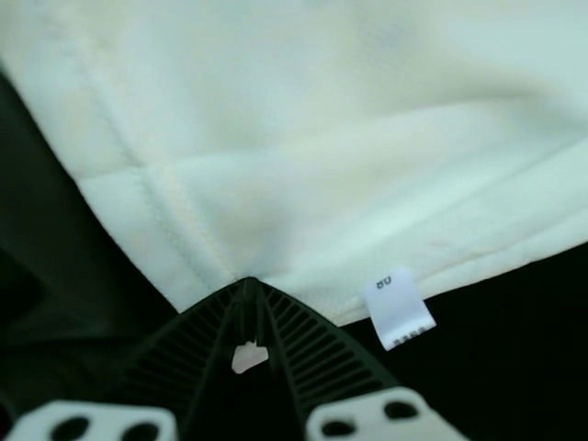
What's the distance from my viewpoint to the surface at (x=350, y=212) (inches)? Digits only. 5.8
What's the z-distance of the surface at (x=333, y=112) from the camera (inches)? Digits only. 5.4
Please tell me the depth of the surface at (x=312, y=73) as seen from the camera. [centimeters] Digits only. 13.3
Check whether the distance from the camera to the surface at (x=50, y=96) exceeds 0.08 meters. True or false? true
